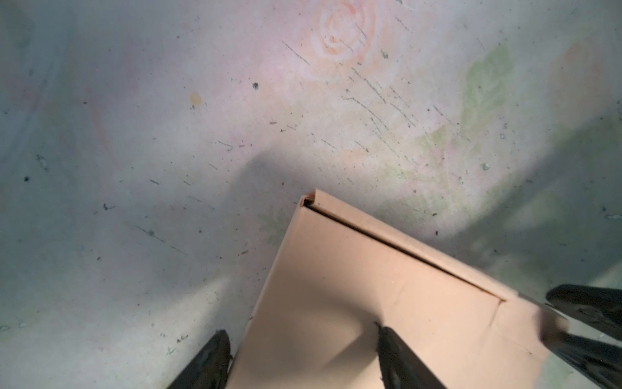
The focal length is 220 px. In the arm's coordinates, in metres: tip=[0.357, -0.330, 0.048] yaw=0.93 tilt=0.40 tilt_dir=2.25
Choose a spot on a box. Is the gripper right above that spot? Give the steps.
Box: at (353, 274)
Going straight down, the gripper lands at: (304, 331)
Error right in the image: about 0.019 m
Error up in the image: about 0.026 m
Image right, in the arm's axes = (cos(yaw), sin(yaw)) = (cos(0.93), sin(0.93)) = (0.598, 0.802)
Image up, in the arm's axes = (-sin(yaw), cos(yaw)) = (-0.802, 0.598)
Move = error right * image right + error up * image up = 0.019 * (0.598, 0.802) + 0.026 * (-0.802, 0.598) = (-0.009, 0.031) m
New position = tip + move = (0.357, -0.330) + (-0.009, 0.031) = (0.348, -0.299) m
Length of the move = sqrt((-0.009)^2 + 0.031^2) = 0.032 m
Lined up (within 0.02 m)? 0.032 >= 0.02, so no
